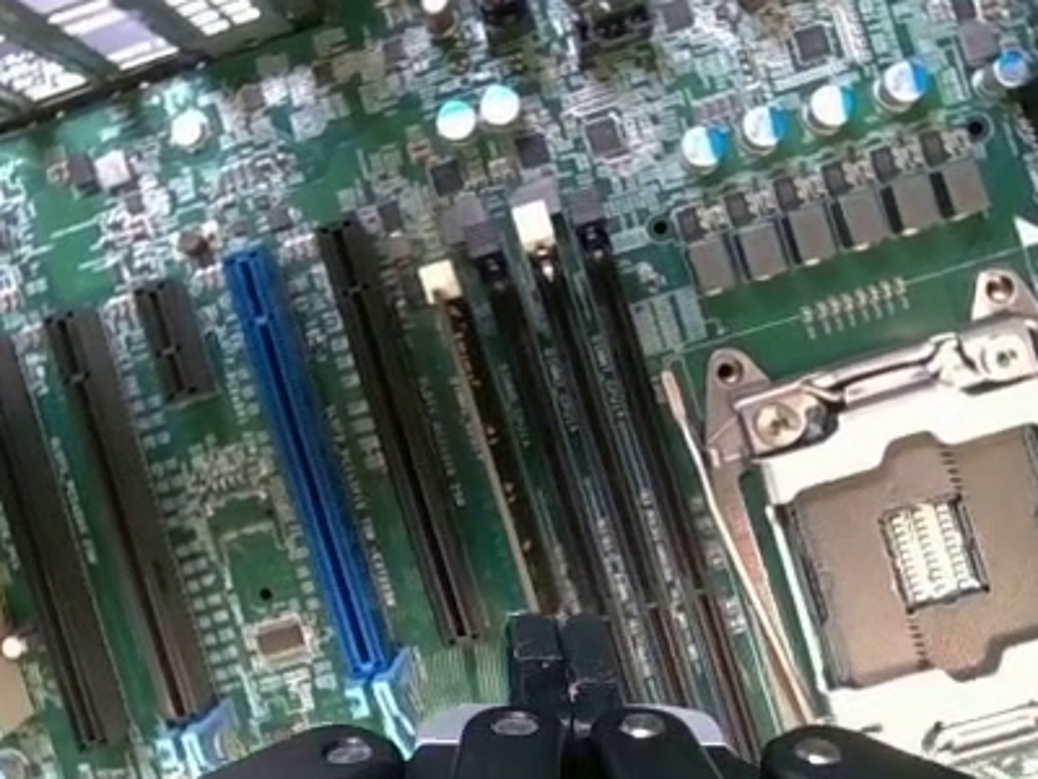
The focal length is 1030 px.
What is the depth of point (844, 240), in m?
0.204
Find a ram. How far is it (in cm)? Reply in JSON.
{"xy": [491, 453], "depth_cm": 21.0}
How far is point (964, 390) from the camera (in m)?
0.201
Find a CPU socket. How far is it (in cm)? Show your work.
Pixel: (932, 554)
Edges: (885, 355), (998, 752)
Apparent size = sqrt((998 - 885)**2 + (752 - 355)**2) = 413 px
Actual size ~ 8.3 cm
Depth = focal length * actual size / apparent size = 1030 * 8.3 / 413 = 20.7 cm
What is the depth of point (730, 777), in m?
0.107
